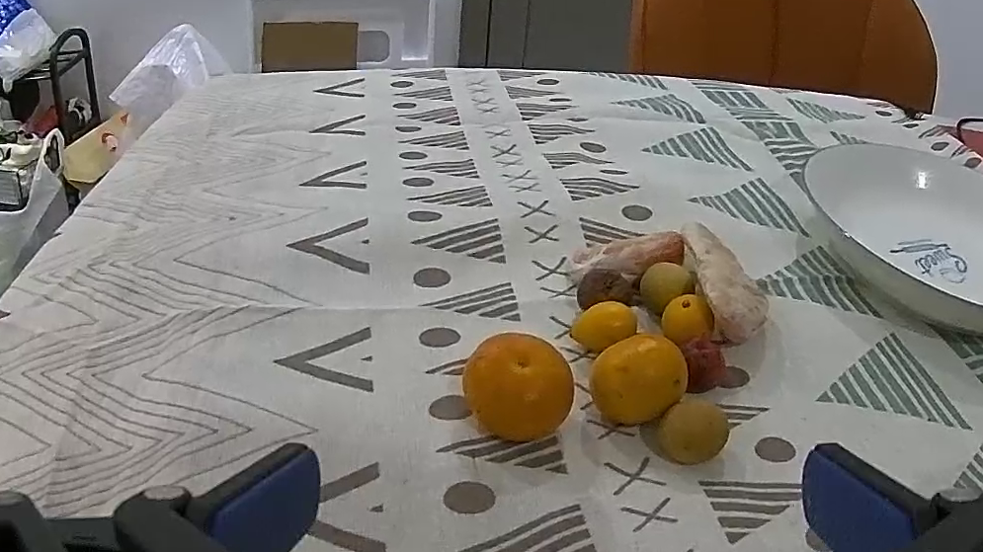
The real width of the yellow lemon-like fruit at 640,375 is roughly 3.8 cm.
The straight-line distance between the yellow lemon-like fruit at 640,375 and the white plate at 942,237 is 29.2 cm.
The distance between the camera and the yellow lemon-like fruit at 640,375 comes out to 27.5 cm.
